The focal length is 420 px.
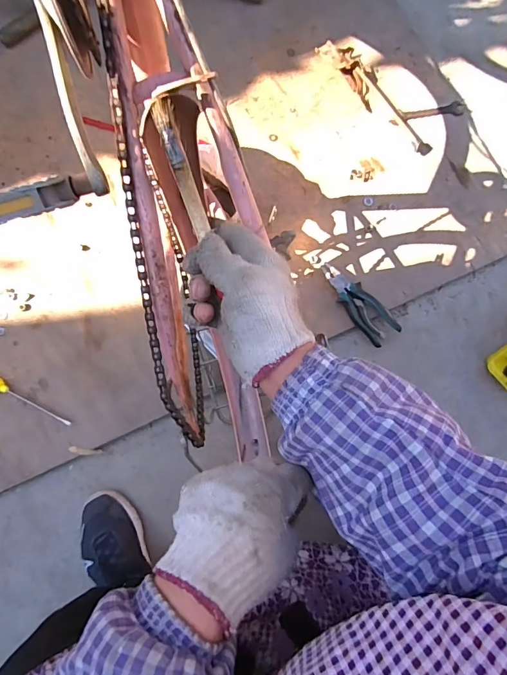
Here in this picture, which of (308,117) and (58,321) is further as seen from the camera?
(308,117)

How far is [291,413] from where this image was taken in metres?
0.326

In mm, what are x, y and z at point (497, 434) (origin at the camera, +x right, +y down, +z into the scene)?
(486, 194, 834)

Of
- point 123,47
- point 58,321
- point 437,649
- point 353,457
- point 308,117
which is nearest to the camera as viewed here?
point 437,649

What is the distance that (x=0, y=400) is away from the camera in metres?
0.766

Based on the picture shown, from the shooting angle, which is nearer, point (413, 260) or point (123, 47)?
point (123, 47)

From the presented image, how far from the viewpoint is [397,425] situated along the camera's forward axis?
0.278 metres

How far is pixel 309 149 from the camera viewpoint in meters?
0.882

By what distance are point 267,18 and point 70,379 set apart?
2.872ft

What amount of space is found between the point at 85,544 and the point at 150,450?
0.185 metres

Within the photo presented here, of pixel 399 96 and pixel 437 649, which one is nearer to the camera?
pixel 437 649

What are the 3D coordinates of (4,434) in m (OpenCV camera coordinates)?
(-0.454, 0.178, 0.763)

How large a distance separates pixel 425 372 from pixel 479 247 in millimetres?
285

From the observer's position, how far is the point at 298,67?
913mm

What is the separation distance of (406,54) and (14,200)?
942 millimetres

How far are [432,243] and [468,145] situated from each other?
0.242 m

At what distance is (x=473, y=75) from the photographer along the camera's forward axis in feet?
3.070

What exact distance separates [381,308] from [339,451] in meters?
0.563

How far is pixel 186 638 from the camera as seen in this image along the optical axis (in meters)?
0.256

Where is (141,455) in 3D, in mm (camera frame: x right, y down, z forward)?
(-209, 220, 780)

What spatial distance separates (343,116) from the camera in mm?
895

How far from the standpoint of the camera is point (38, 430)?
76.8 centimetres

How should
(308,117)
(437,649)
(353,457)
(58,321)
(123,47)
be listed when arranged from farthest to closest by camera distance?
(308,117) > (58,321) > (123,47) > (353,457) > (437,649)
